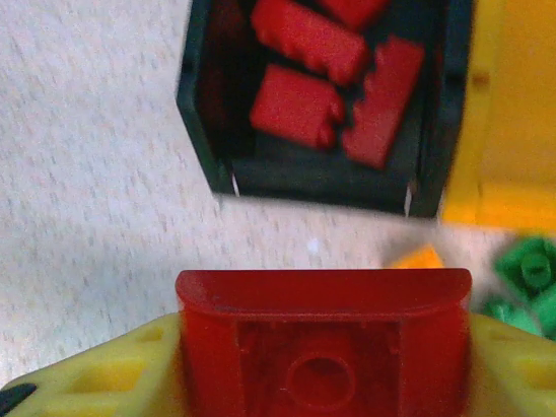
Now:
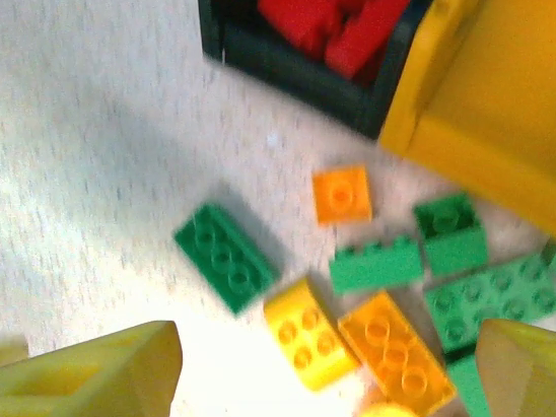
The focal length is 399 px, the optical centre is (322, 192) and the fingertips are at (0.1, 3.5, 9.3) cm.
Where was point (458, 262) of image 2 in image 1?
out of view
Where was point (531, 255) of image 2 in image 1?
out of view
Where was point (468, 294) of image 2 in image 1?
out of view
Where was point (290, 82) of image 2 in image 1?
[315, 191]
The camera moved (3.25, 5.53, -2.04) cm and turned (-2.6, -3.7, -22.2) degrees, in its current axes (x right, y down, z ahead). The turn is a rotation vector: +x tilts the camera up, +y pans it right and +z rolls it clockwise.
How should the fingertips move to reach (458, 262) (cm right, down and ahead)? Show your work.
Same point in image 1: out of view, so can't triangulate
Estimated depth ≈ 21.3 cm
Right of the camera = (x − centre x) × depth ÷ focal length = (458 − 322) × 21.3 ÷ 399 = 7.3 cm
Down from the camera = (y − centre y) × depth ÷ focal length = (262 − 192) × 21.3 ÷ 399 = 3.7 cm
Offset = (right, down, depth) − fingertips = (7.3, 3.7, 21.3) − (0.1, 3.5, 9.3) = (7.2, 0.2, 12.0) cm
Between the fingers? no
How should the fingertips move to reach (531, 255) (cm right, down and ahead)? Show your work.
Same point in image 1: out of view, so can't triangulate
Estimated depth ≈ 20.5 cm
Right of the camera ≈ 10.9 cm
Down from the camera ≈ 3.2 cm
Offset = (right, down, depth) − fingertips = (10.9, 3.2, 20.5) − (0.1, 3.5, 9.3) = (10.8, -0.3, 11.2) cm
Between the fingers? no
